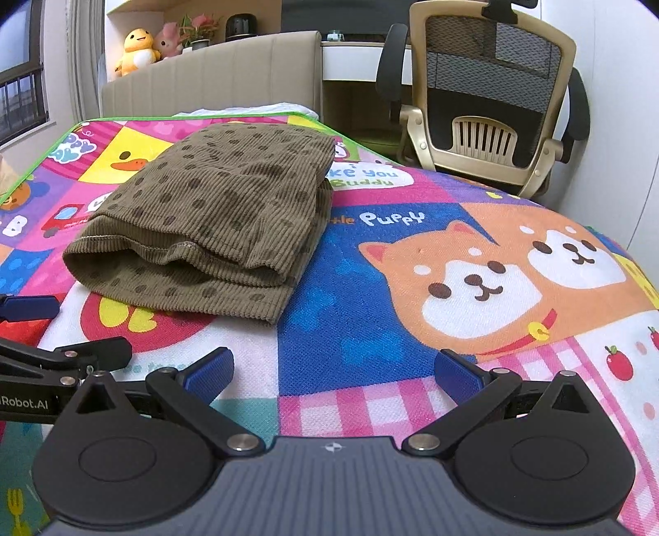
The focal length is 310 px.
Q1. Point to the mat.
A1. 494,268

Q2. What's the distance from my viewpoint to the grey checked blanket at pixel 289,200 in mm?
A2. The camera can't see the grey checked blanket from here.

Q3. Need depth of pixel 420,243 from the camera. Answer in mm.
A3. I'd say 237mm.

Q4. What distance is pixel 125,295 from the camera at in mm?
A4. Maybe 179mm.

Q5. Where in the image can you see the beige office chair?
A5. 490,95

